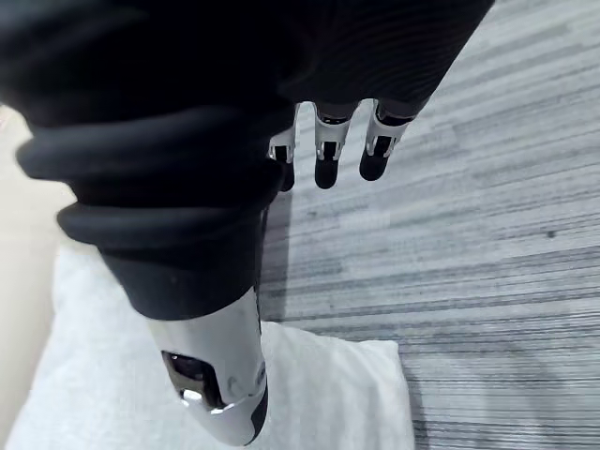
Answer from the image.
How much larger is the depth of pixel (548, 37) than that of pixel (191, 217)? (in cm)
52.5

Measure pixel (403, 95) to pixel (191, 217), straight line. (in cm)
5.9

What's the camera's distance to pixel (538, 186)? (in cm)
42.9

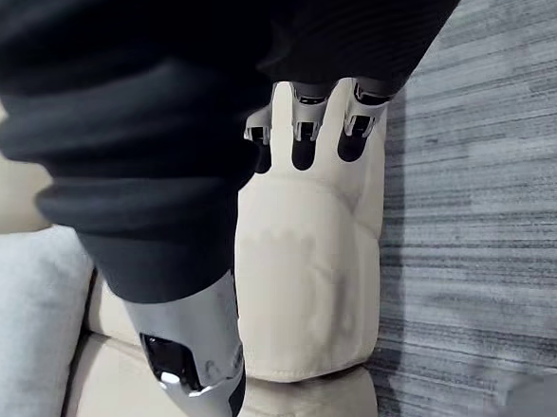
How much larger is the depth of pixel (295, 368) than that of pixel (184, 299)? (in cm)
22.8

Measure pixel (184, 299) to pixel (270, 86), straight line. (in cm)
5.1

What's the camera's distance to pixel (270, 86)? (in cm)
6.5

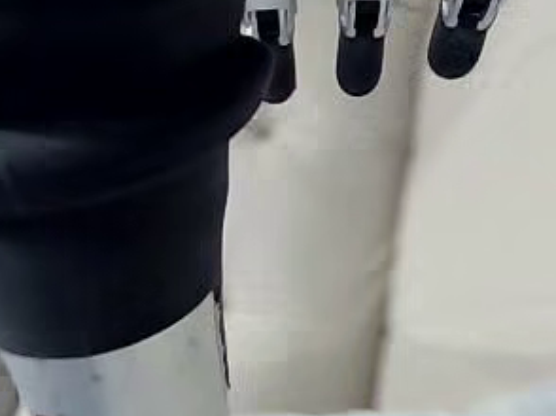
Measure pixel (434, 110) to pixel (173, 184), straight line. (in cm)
57.8

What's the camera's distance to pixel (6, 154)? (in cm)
5.3

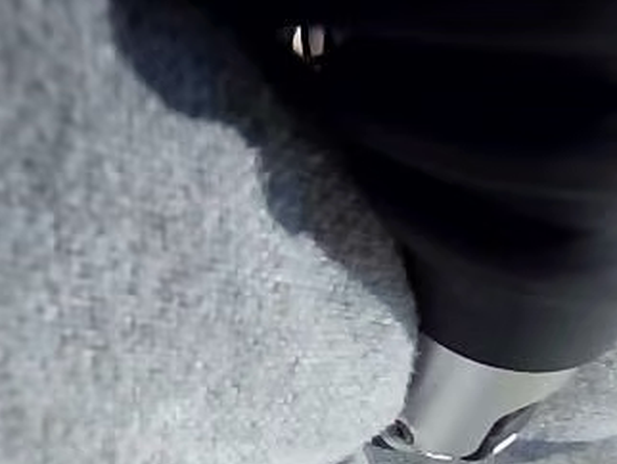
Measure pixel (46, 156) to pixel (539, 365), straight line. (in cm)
6.2

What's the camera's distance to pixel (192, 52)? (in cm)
6.2

